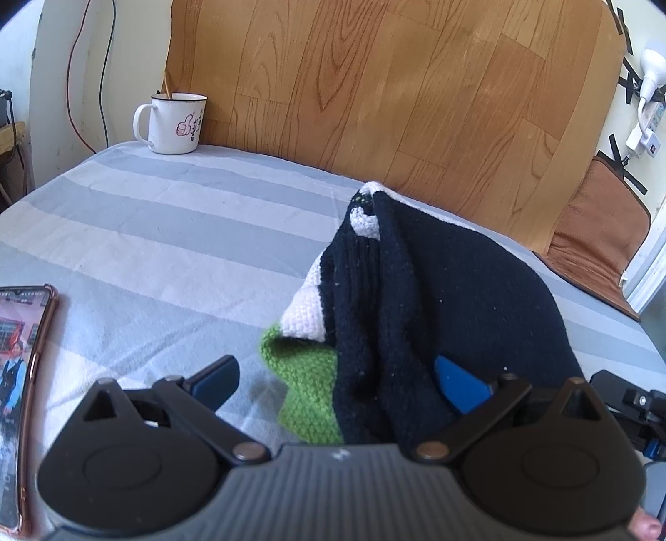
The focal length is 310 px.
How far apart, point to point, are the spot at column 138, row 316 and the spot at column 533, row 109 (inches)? 22.5
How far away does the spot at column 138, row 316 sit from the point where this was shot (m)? 0.162
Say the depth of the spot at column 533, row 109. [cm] 36.7
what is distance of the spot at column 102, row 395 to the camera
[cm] 6.9
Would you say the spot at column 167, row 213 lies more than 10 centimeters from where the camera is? Yep.
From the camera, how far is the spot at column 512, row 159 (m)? 0.430
